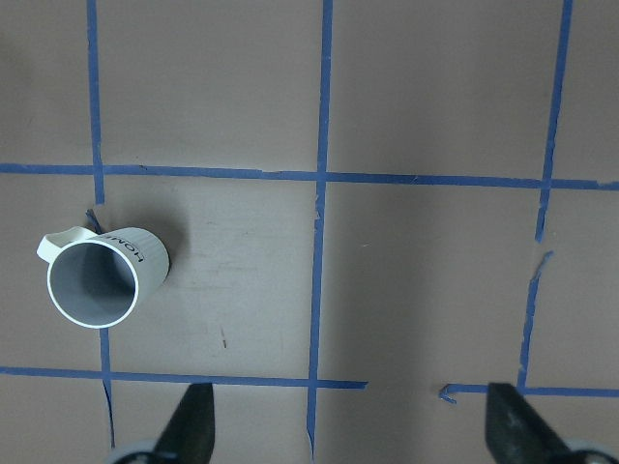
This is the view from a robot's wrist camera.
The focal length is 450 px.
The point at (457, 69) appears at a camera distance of 18.4 inches.
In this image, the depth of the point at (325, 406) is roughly 21.1 inches.
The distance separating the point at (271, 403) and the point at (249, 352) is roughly 2.7 inches.
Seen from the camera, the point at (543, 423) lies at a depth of 4.4 inches.
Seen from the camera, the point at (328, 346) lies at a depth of 20.6 inches.
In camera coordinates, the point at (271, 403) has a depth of 21.1 inches.
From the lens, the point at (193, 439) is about 4.6 inches away.
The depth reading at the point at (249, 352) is 20.7 inches.
